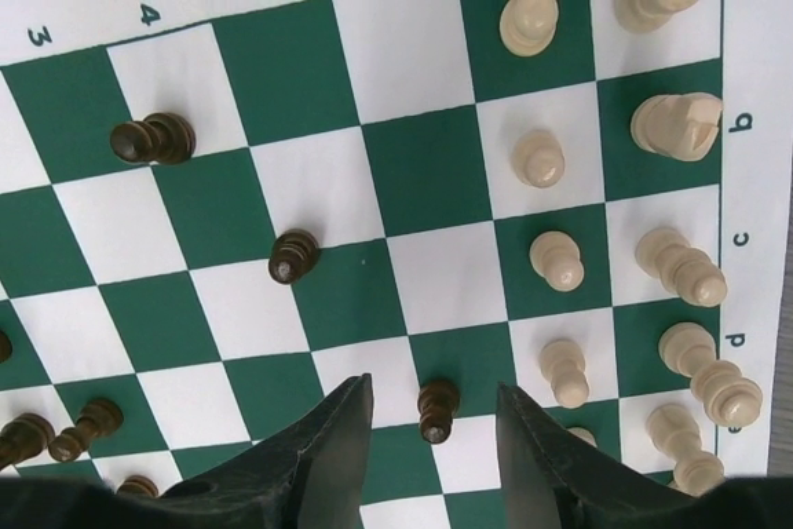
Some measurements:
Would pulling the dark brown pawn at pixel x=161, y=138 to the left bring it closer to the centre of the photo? No.
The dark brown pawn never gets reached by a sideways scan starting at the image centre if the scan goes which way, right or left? Right.
